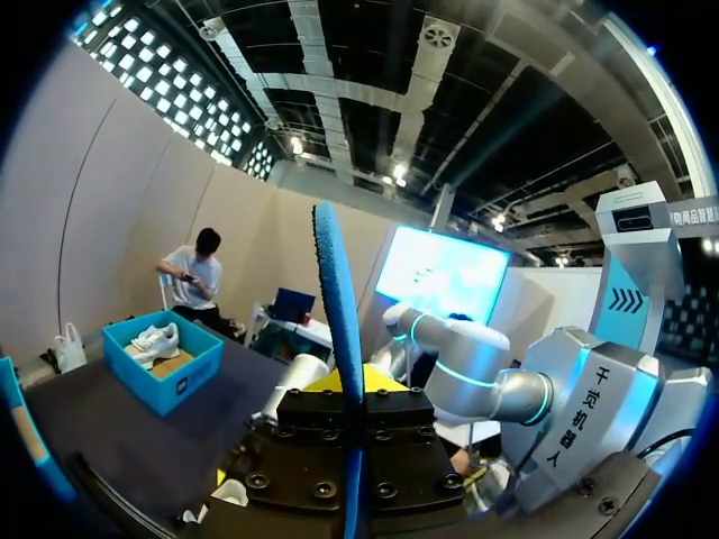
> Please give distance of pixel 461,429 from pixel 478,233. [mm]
6817 millimetres
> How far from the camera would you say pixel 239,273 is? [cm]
262.1 centimetres
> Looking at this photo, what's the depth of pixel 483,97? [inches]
106.0 inches
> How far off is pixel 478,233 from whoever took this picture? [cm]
674.9 centimetres
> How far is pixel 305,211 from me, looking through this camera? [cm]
259.6 centimetres
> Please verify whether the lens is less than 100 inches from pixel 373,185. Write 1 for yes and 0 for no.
0
